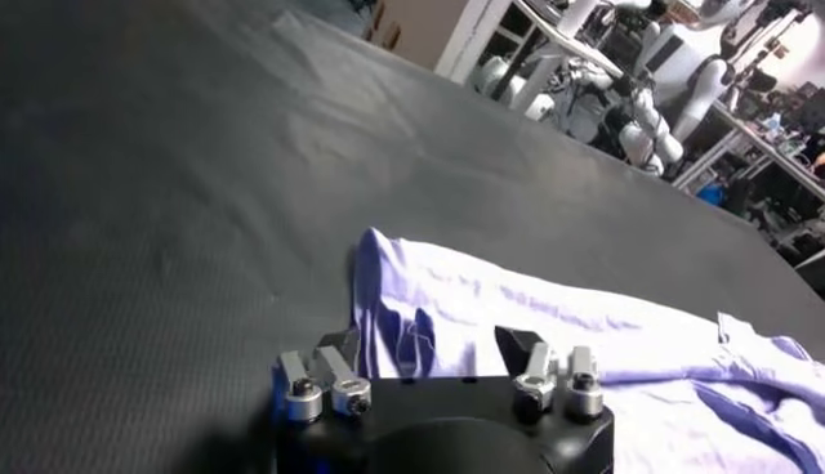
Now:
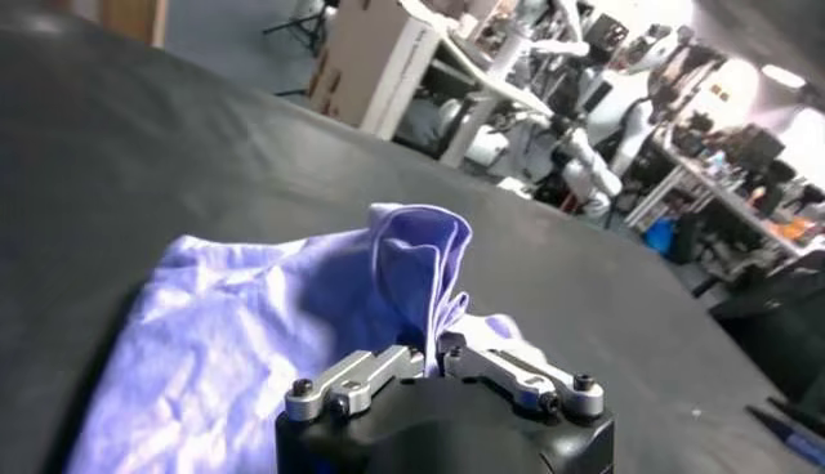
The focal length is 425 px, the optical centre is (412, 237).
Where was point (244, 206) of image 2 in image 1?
[407, 174]
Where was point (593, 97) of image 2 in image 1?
[659, 54]
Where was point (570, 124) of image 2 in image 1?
[637, 83]
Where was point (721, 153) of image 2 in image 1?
[777, 117]
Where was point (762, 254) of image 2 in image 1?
[817, 224]
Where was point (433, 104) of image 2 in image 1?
[479, 62]
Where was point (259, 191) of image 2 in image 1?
[414, 157]
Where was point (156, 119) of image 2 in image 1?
[305, 78]
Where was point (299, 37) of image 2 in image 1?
out of view
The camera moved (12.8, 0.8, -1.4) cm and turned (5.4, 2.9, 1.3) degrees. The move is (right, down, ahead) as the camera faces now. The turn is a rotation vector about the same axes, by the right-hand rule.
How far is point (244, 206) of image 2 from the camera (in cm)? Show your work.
In image 1: (407, 174)
Lens distortion: small
Corrected for the turn = (407, 174) rotated by (-5.4, -2.9, -1.3) degrees = (385, 215)
Disparity in x = 385 - 244 = 141 px
Pixels from centre = 385 - 412 = -27 px
Depth = (focal length * move right - pixels from centre * move ahead) / disparity = (425 * 12.8 - (-27) * (-1.4)) / 141 = (5440 - 37.8) / 141 = 5402.2 / 141 = 38.3 cm
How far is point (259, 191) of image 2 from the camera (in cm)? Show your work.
In image 1: (414, 157)
Lens distortion: small
Corrected for the turn = (414, 157) rotated by (-5.4, -2.9, -1.3) degrees = (391, 198)
Disparity in x = 391 - 259 = 132 px
Pixels from centre = 391 - 412 = -21 px
Depth = (focal length * move right - pixels from centre * move ahead) / disparity = (425 * 12.8 - (-21) * (-1.4)) / 132 = (5440 - 29.4) / 132 = 5410.6 / 132 = 41.0 cm
